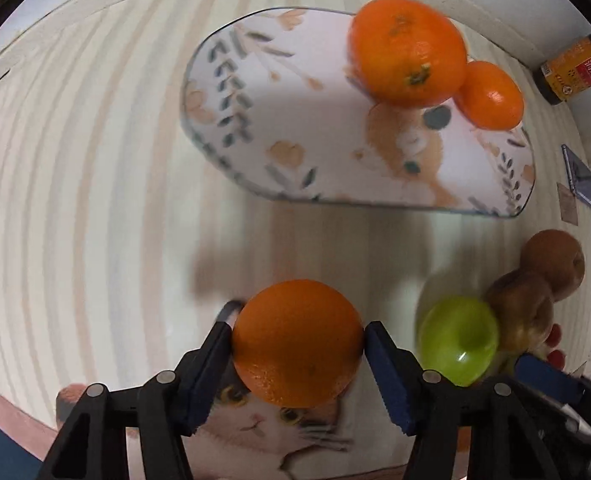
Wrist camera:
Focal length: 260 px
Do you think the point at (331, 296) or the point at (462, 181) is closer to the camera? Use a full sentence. The nearer to the camera, of the point at (331, 296) and the point at (462, 181), is the point at (331, 296).
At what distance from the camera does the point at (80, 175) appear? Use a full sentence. The z-distance from the camera to the point at (80, 175) is 0.137 m.
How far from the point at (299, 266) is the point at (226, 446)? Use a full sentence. In the real scene, the point at (226, 446) and the point at (299, 266) are separated by 0.138 m, point to point.
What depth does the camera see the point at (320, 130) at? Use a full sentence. The camera is separated from the point at (320, 130) by 0.149 m.
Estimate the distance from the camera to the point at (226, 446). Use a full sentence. From the look of it, the point at (226, 446) is 0.134 m from the camera.
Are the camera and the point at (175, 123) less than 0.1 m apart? No
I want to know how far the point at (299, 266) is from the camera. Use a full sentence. The distance between the lens and the point at (299, 266) is 0.149 m.
